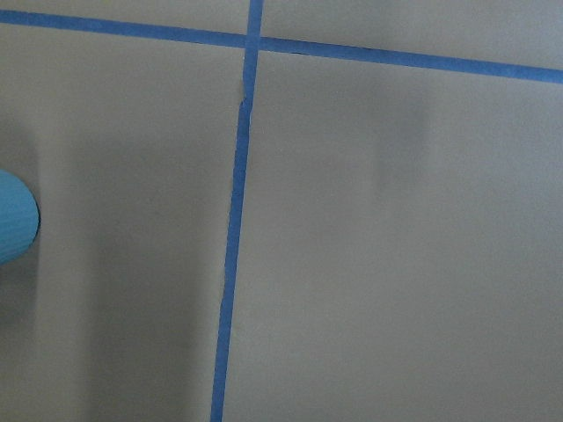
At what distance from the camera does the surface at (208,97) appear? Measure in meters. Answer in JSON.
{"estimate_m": 0.314}
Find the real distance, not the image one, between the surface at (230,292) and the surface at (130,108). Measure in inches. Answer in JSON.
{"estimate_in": 6.4}
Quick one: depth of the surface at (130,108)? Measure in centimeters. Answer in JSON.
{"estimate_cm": 31.4}
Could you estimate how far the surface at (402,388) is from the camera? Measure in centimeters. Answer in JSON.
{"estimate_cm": 33.9}
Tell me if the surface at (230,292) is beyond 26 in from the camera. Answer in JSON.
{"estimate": false}
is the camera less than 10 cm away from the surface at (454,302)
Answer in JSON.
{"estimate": false}
